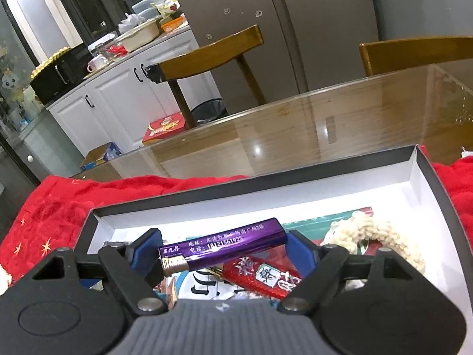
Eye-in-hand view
> How far from the camera would you say the purple lighter @ [223, 248] is, in cm?
13.0
> How wide does the hand have to open to take the purple lighter @ [223, 248], in cm?
1.7
> Determine the distance from the red lighter @ [263, 278] to the purple lighter @ [223, 248]. (in cm)
4.5
